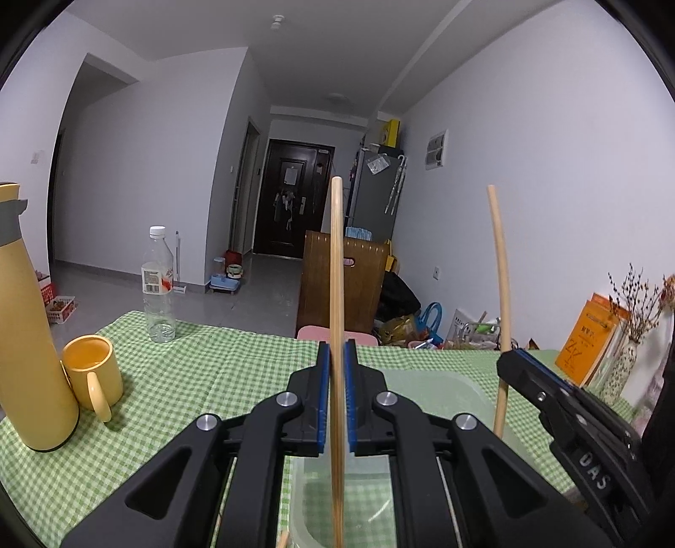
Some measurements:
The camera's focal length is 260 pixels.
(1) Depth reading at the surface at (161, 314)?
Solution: around 422 millimetres
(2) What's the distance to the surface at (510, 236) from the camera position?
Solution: around 1109 millimetres
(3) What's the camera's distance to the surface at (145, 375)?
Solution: around 332 millimetres
